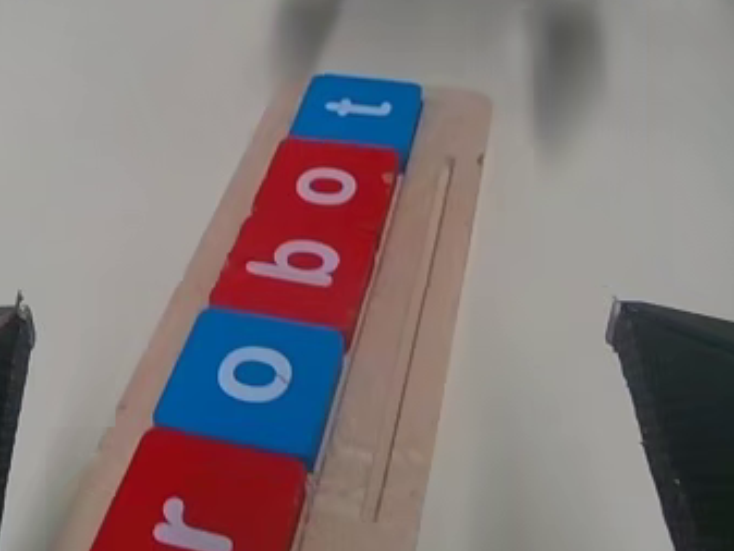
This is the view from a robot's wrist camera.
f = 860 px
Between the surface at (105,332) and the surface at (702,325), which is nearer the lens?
The surface at (702,325) is nearer the lens.
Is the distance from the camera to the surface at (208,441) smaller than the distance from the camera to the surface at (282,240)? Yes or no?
yes
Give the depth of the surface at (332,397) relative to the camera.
About 0.15 metres from the camera.
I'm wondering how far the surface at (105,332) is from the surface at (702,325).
roughly 0.13 metres
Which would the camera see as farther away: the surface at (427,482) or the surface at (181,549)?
I'd go with the surface at (427,482).
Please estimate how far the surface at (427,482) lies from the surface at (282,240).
0.06 metres or so.
